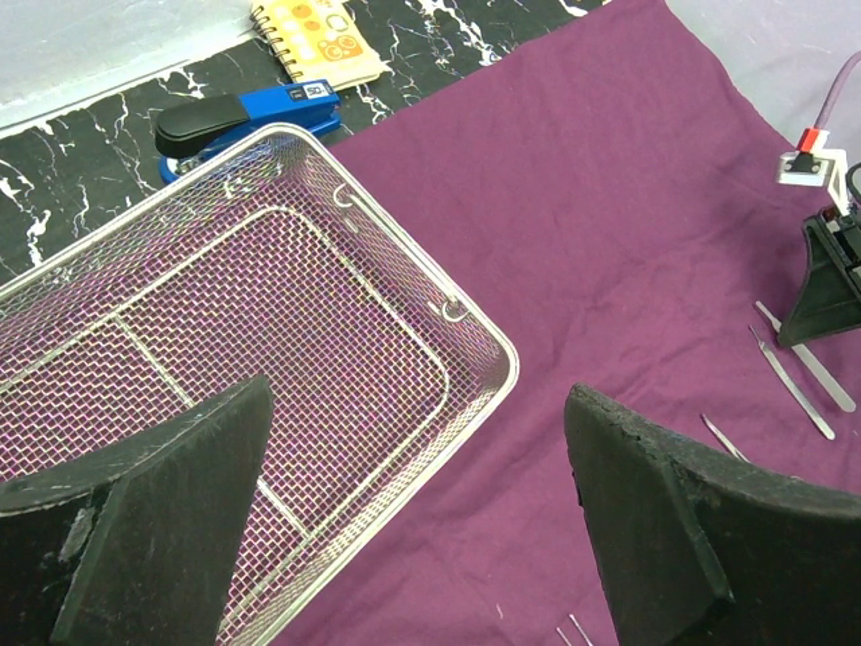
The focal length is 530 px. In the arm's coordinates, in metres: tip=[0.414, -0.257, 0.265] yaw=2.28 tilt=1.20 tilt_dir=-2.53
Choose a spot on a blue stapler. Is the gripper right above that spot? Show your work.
Blue stapler: at (193, 131)
Where the gripper would land: (330, 457)
Offset right in the picture: about -0.114 m
Offset up in the picture: about 0.214 m
Picture right, in the arm's axes = (cos(yaw), sin(yaw)) = (cos(2.28), sin(2.28)) = (-0.651, 0.759)
Picture up, in the arm's axes = (-sin(yaw), cos(yaw)) = (-0.759, -0.651)
Move = offset right * picture right + offset up * picture up = -0.114 * (-0.651, 0.759) + 0.214 * (-0.759, -0.651) = (-0.088, -0.226) m
New position = tip + move = (0.414, -0.257) + (-0.088, -0.226) = (0.326, -0.483) m
Length of the move = sqrt((-0.088)^2 + (-0.226)^2) = 0.243 m
Lined up (within 0.02 m)? 0.243 >= 0.02, so no
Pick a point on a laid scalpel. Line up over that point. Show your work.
Laid scalpel: at (721, 438)
Where the gripper would land: (330, 457)
Offset right in the picture: about 0.334 m
Offset up in the picture: about 0.025 m
Picture right, in the arm's axes = (cos(yaw), sin(yaw)) = (cos(2.28), sin(2.28)) = (-0.651, 0.759)
Picture up, in the arm's axes = (-sin(yaw), cos(yaw)) = (-0.759, -0.651)
Move = offset right * picture right + offset up * picture up = 0.334 * (-0.651, 0.759) + 0.025 * (-0.759, -0.651) = (-0.236, 0.237) m
New position = tip + move = (0.414, -0.257) + (-0.236, 0.237) = (0.178, -0.020) m
Length of the move = sqrt((-0.236)^2 + 0.237^2) = 0.334 m
Lined up before moving (within 0.02 m)? 0.334 >= 0.02, so no
